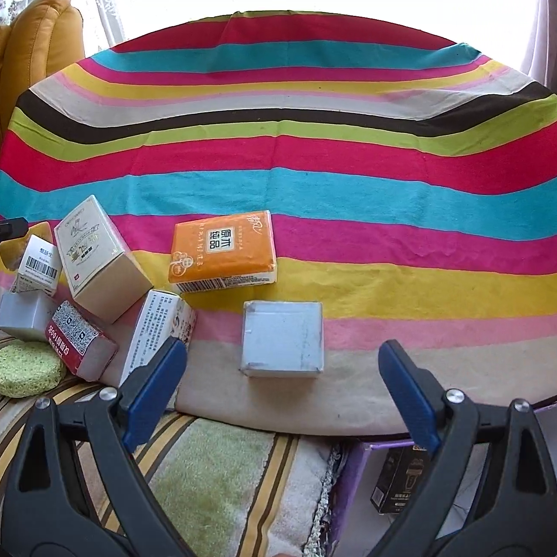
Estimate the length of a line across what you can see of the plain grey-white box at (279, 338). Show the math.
Actual size: about 4.3 cm
Endpoints: (242, 338), (323, 339)
Size in the image = sqrt((323 - 242)^2 + (339 - 338)^2) = 81 px
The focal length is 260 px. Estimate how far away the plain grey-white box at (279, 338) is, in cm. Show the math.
Distance from the camera = focal length * actual size / size in the image = 260 * 4.3 / 81 = 13.8 cm
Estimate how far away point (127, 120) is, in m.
0.360
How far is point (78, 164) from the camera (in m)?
0.309
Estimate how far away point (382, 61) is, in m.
0.365
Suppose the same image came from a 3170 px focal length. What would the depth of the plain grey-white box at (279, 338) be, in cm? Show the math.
Distance from the camera = focal length * actual size / size in the image = 3170 * 4.3 / 81 = 168.3 cm
